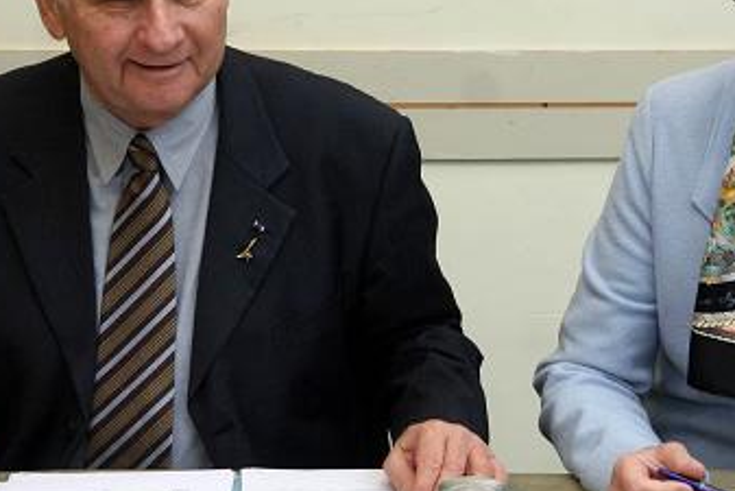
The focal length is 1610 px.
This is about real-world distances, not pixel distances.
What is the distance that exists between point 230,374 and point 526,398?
5.68ft

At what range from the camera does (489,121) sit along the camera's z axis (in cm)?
369

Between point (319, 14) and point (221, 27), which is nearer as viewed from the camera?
point (221, 27)

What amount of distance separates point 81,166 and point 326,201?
35 centimetres

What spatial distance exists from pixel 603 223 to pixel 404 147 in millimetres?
334

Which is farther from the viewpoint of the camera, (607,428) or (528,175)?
(528,175)

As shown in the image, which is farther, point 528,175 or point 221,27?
point 528,175

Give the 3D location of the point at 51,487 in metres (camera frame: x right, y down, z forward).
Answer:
(-0.38, 0.29, 1.98)

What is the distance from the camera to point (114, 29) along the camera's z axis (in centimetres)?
223

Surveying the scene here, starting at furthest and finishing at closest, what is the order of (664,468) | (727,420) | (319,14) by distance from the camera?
(319,14), (727,420), (664,468)

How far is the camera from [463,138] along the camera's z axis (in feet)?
12.1

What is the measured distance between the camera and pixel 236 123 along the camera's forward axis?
7.73ft

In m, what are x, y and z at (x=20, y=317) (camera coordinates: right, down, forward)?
(-0.48, 0.10, 2.28)

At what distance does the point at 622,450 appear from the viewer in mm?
1963

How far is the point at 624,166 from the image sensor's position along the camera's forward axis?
89.6 inches

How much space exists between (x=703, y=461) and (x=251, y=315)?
2.19ft

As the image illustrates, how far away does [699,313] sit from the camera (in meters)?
2.18

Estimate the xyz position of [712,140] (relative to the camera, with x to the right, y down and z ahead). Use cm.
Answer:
(49, -15, 226)

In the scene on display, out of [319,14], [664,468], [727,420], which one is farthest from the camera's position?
[319,14]

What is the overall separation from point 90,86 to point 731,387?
1.01 metres

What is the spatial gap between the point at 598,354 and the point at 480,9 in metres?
1.61

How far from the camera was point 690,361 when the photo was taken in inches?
85.4

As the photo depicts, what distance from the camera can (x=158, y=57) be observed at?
223 cm
